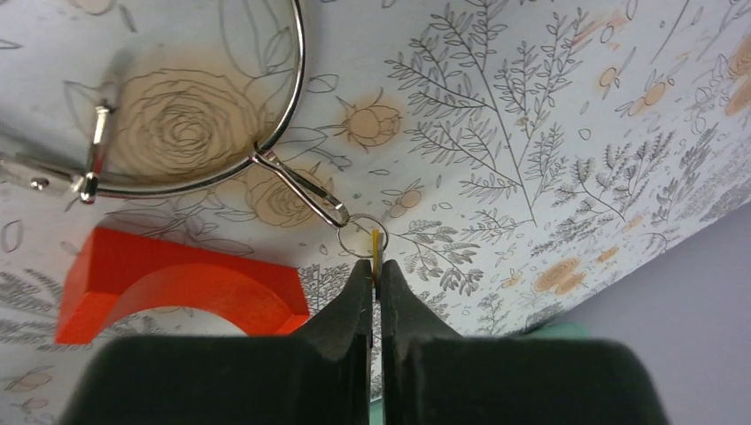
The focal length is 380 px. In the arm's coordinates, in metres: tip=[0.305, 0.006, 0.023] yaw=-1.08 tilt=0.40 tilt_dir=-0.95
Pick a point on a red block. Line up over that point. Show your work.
Red block: at (134, 274)
Going straight down, the gripper lands at: (357, 226)
Offset right in the picture ≈ -0.074 m
Offset up in the picture ≈ 0.028 m, after correcting for the viewing angle (in raw pixels, the point is below the landing spot)
Picture right, in the arm's axes = (cos(yaw), sin(yaw)) = (cos(-1.08), sin(-1.08)) = (0.471, -0.882)
Picture up, in the arm's axes = (-sin(yaw), cos(yaw)) = (0.882, 0.471)
Move = offset right * picture right + offset up * picture up = -0.074 * (0.471, -0.882) + 0.028 * (0.882, 0.471) = (-0.010, 0.078) m
Target = tip + move = (0.305, 0.006) + (-0.010, 0.078) = (0.295, 0.084) m
Length of the move = sqrt((-0.010)^2 + 0.078^2) = 0.079 m
Already lined up (within 0.02 m)? 0.079 >= 0.02, so no
